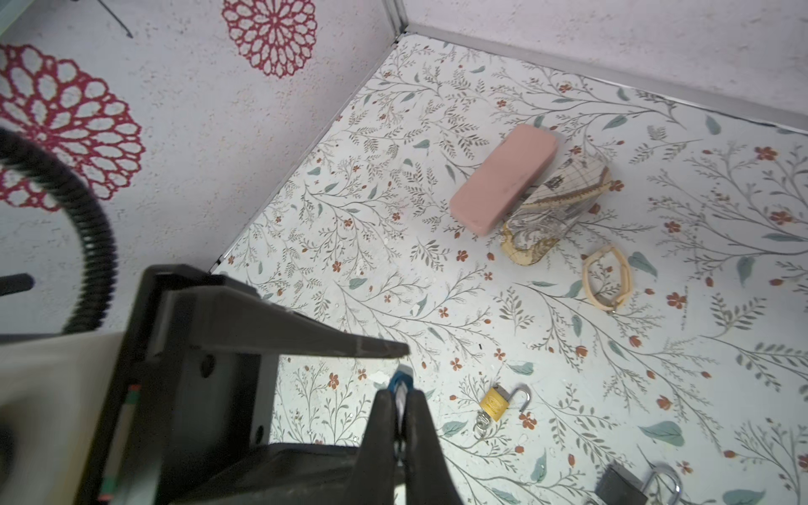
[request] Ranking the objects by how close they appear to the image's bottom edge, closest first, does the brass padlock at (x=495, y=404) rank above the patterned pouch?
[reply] yes
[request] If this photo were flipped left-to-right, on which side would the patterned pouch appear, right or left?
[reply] left
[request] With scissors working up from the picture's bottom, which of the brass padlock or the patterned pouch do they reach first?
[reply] the brass padlock
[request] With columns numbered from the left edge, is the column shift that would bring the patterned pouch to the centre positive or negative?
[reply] negative
